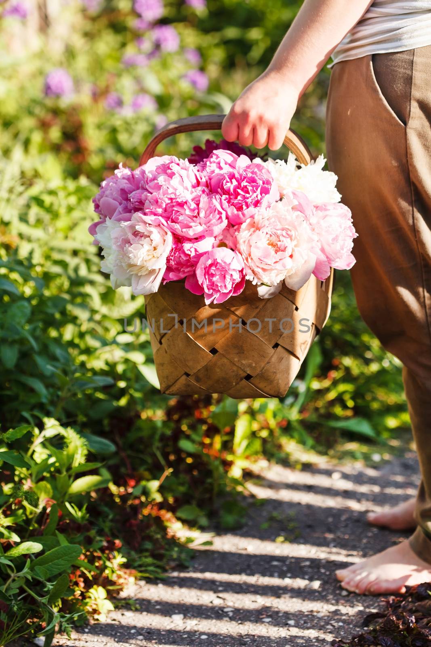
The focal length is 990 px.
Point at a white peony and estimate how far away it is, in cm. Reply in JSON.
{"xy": [304, 178], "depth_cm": 133.5}
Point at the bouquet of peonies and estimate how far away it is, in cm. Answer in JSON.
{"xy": [221, 224], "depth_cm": 128.9}
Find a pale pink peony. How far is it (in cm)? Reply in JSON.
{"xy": [278, 246], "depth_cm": 128.0}
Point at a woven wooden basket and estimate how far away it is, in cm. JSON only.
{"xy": [234, 324], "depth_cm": 132.3}
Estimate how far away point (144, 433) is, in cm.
187.2
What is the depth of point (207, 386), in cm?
135.2
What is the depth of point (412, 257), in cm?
143.6
